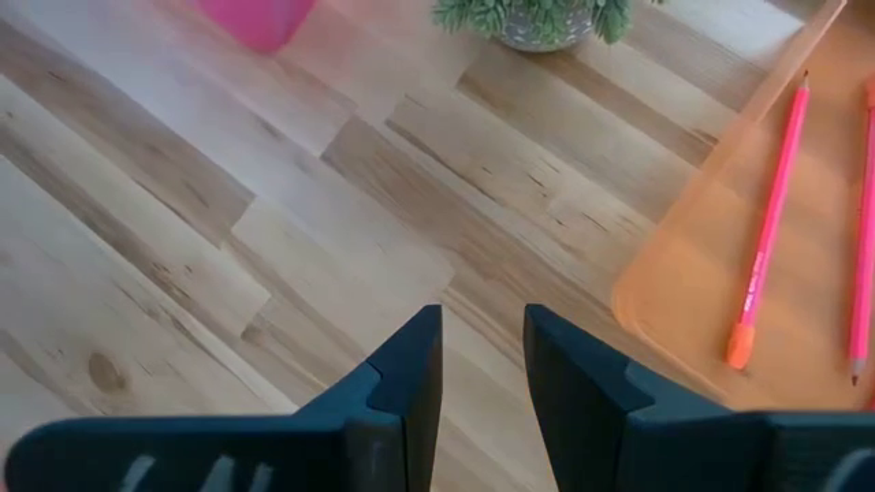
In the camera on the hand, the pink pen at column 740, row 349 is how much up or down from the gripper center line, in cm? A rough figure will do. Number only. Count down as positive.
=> 9
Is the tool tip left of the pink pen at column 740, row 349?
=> Yes.
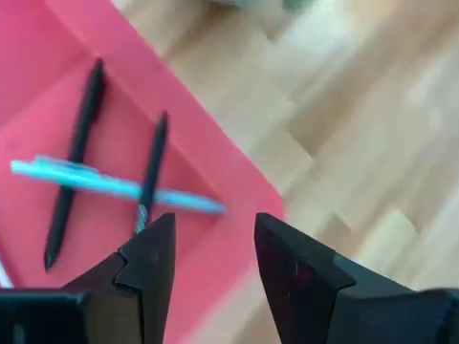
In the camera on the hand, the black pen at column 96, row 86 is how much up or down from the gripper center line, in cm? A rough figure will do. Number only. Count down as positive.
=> -4
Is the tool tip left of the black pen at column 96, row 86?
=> No.
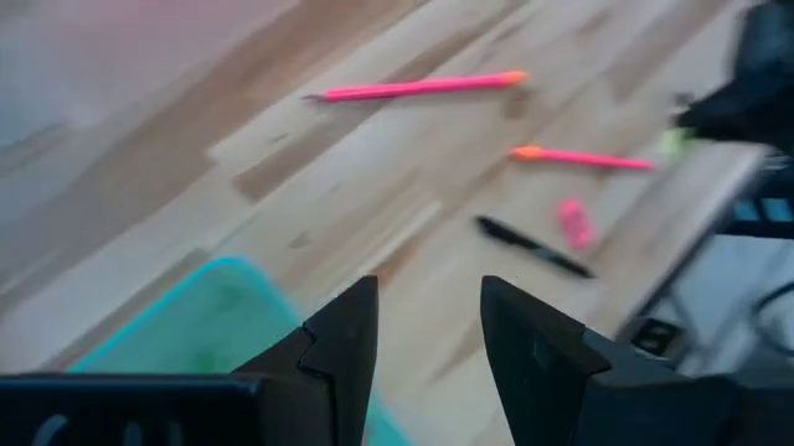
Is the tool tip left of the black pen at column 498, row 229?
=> Yes.
